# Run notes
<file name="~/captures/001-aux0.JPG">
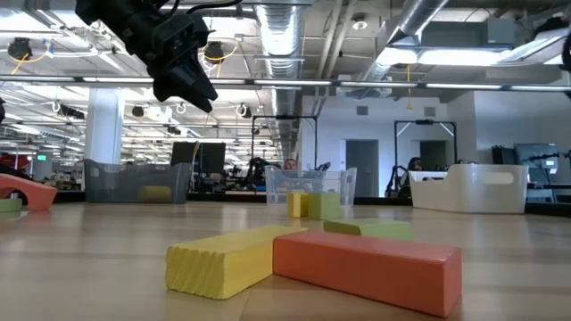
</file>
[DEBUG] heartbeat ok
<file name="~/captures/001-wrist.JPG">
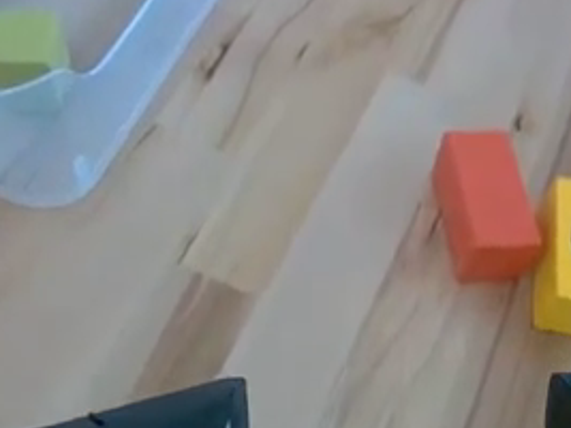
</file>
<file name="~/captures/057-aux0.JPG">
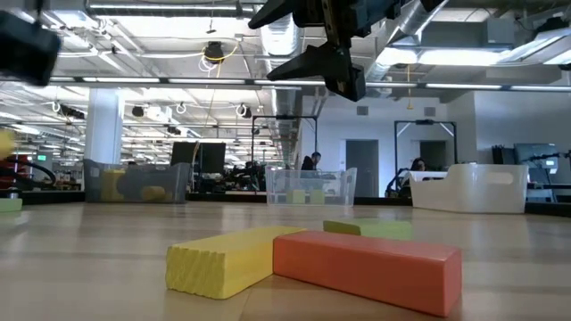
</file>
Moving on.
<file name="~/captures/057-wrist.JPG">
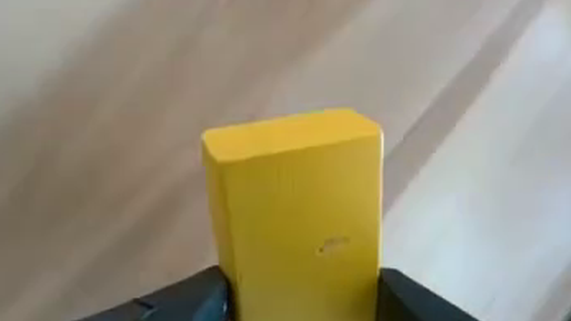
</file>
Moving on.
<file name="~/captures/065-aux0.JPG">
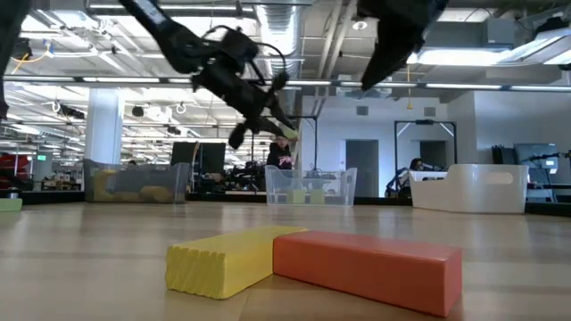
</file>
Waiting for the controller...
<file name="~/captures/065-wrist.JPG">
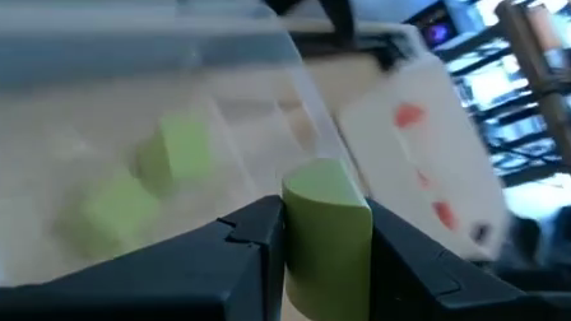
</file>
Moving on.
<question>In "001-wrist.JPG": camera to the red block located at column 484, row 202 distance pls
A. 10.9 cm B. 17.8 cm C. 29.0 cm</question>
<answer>C. 29.0 cm</answer>
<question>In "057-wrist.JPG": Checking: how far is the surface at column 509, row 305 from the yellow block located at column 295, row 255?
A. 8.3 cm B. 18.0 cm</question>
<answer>B. 18.0 cm</answer>
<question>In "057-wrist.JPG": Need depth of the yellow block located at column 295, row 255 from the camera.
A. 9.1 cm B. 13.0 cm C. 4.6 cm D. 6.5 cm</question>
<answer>A. 9.1 cm</answer>
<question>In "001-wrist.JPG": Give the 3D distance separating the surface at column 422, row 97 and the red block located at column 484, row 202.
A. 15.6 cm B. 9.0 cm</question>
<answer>B. 9.0 cm</answer>
